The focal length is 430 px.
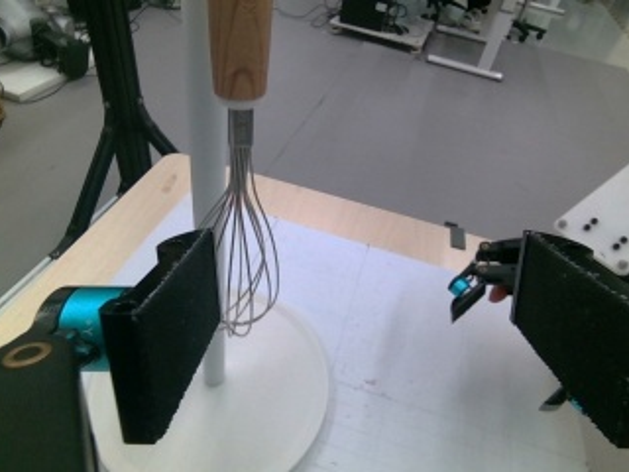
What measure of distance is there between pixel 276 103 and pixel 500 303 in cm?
177.7

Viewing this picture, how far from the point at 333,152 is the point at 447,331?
1.444m

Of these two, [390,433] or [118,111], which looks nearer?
[390,433]

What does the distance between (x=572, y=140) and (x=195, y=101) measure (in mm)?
2555

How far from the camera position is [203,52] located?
188 mm

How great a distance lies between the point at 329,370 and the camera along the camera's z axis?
0.406 meters

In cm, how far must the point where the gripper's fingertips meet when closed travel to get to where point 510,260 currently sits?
28.0

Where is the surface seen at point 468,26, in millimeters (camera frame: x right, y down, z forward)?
(1242, -1685, 3381)

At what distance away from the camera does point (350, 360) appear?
1.400ft

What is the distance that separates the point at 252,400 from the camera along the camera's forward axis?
374 mm

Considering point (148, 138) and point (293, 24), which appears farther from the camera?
point (293, 24)

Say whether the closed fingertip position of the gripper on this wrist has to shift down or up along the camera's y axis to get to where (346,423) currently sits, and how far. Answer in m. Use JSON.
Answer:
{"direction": "down", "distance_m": 0.161}

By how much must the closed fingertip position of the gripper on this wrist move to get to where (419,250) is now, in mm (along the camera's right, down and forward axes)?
(130, 13, 463)

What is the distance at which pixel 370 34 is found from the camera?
286.6 centimetres

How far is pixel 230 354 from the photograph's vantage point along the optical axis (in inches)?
15.84

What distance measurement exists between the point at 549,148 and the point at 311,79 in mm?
1298

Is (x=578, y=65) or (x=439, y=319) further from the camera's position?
(x=578, y=65)

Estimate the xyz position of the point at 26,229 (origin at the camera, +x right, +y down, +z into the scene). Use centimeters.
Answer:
(-86.3, -2.1, 129.6)

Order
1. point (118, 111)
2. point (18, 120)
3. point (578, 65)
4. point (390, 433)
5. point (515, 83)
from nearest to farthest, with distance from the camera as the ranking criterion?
point (390, 433) → point (118, 111) → point (18, 120) → point (515, 83) → point (578, 65)

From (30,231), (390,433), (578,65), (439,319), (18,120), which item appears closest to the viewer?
(390,433)

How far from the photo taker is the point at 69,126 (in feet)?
5.587

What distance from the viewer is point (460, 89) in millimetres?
2536

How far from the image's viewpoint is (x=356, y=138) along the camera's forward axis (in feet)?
6.381

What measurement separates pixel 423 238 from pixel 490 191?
133.9cm

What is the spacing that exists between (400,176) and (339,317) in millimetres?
1397

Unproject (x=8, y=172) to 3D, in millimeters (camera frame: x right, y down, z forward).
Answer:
(-1036, -217, 1466)

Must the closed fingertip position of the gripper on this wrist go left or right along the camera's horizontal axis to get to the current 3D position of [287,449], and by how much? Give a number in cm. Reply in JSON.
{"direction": "left", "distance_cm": 3.4}
